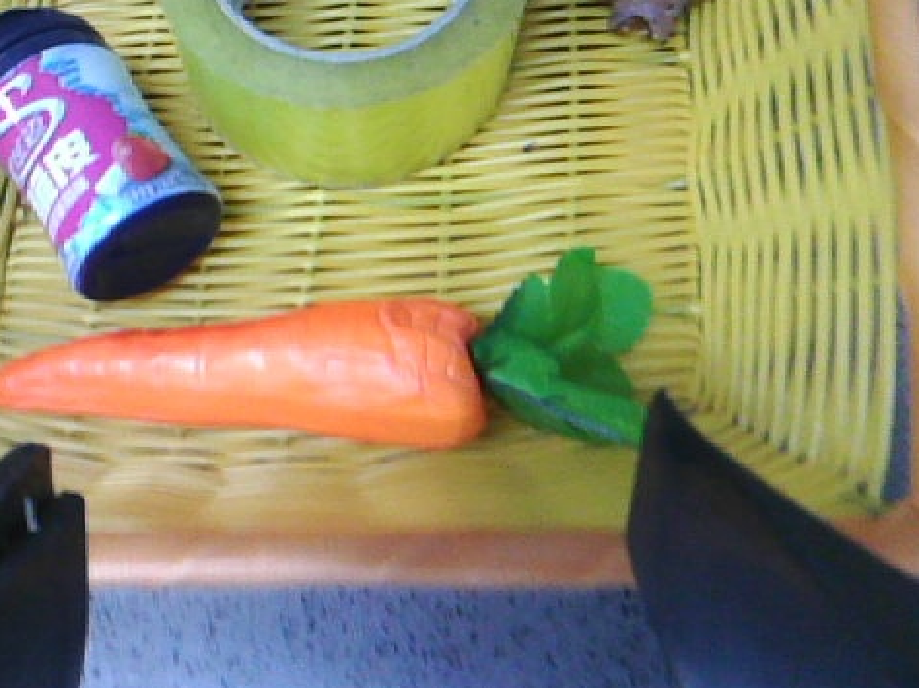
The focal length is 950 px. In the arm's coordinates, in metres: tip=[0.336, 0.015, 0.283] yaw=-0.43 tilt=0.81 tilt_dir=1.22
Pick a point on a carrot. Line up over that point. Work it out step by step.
Carrot: at (379, 372)
Where the gripper would land: (395, 589)
Gap right in the image ≈ -0.003 m
Gap up in the image ≈ 0.052 m
Image right, in the arm's axes = (cos(yaw), sin(yaw)) = (cos(-0.43), sin(-0.43)) = (0.909, -0.417)
Image up, in the arm's axes = (-sin(yaw), cos(yaw)) = (0.417, 0.909)
Move = gap right · image right + gap up · image up = -0.003 · (0.909, -0.417) + 0.052 · (0.417, 0.909) = (0.019, 0.049) m
Target = tip + move = (0.336, 0.015) + (0.019, 0.049) = (0.355, 0.064) m
Distance to move = √(0.019² + 0.049²) = 0.053 m
Already lined up (within 0.02 m)? 0.053 ≥ 0.02, so no
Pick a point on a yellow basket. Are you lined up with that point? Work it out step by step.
Yellow basket: at (741, 160)
Where the gripper would land: (395, 589)
Gap right in the image ≈ 0.102 m
Gap up in the image ≈ 0.117 m
Image right, in the arm's axes = (cos(yaw), sin(yaw)) = (cos(-0.43), sin(-0.43)) = (0.909, -0.417)
Image up, in the arm's axes = (-sin(yaw), cos(yaw)) = (0.417, 0.909)
Move = gap right · image right + gap up · image up = 0.102 · (0.909, -0.417) + 0.117 · (0.417, 0.909) = (0.142, 0.064) m
Target = tip + move = (0.336, 0.015) + (0.142, 0.064) = (0.478, 0.079) m
Distance to move = √(0.142² + 0.064²) = 0.156 m
Lined up (within 0.02 m)? 0.156 ≥ 0.02, so no
